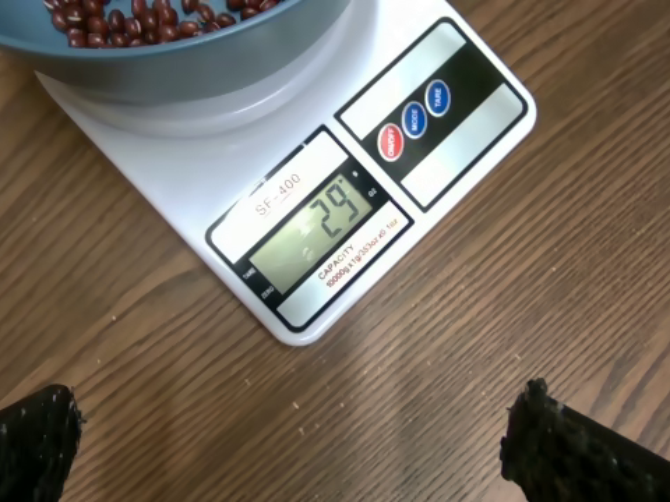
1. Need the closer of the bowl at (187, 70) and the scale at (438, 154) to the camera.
the bowl
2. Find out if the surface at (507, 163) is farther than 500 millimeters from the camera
no
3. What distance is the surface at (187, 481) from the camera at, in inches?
approx. 7.2 inches
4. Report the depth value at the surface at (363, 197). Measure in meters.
approx. 0.187 meters
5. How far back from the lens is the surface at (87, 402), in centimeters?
approx. 18.3 centimeters
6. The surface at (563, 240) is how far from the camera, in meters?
approx. 0.210 meters
